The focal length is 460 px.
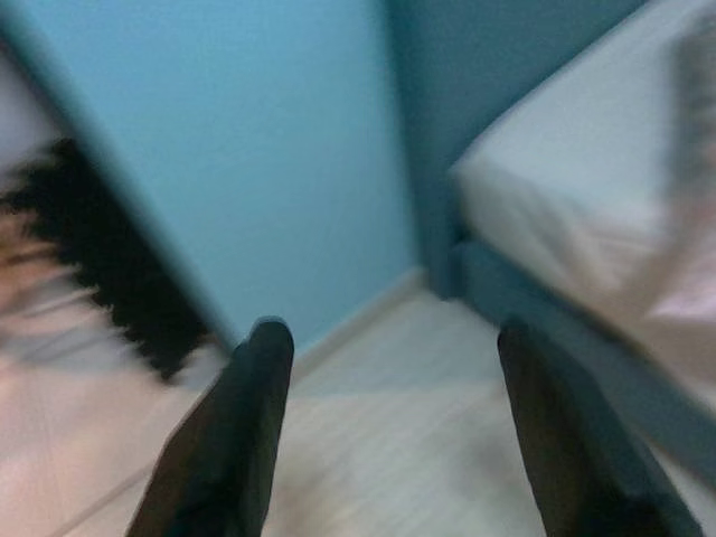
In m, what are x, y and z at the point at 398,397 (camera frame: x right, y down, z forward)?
(0.071, 0.250, 0.877)

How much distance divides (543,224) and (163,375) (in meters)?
0.815

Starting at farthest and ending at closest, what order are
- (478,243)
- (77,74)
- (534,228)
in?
(478,243)
(534,228)
(77,74)

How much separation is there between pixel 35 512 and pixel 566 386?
1129 millimetres

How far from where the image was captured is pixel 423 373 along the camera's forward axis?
900 mm

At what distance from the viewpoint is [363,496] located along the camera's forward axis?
778 mm

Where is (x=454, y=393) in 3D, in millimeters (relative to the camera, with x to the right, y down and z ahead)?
(175, 236, 859)

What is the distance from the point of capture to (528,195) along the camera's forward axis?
0.565 metres

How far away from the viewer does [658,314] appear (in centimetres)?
47.4

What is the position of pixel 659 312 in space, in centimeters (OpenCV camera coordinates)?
(30.9, 4.7, 47.1)

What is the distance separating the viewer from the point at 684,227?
450mm

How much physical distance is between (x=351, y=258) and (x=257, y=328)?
759 mm

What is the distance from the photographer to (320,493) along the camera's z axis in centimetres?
79.4

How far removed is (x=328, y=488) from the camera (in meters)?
0.797

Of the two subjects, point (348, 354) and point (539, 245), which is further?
point (348, 354)

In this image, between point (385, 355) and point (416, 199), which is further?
point (385, 355)

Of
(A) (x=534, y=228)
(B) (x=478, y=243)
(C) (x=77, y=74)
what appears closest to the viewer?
(C) (x=77, y=74)

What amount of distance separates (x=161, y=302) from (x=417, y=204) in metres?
0.470

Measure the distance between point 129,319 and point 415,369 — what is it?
21.43 inches

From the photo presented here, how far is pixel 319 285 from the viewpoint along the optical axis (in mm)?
860

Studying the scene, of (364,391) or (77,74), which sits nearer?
(77,74)

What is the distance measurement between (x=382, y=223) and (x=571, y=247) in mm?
371

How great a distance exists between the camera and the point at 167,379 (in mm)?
1002
